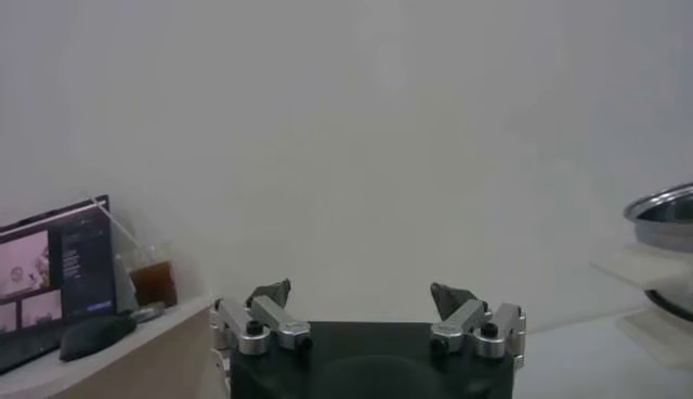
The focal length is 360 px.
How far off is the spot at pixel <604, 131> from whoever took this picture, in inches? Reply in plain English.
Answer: Around 22.9 inches.
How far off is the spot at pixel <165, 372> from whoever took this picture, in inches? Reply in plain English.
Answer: Around 29.6 inches.
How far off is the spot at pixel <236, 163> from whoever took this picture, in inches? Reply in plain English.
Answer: Around 28.1 inches.
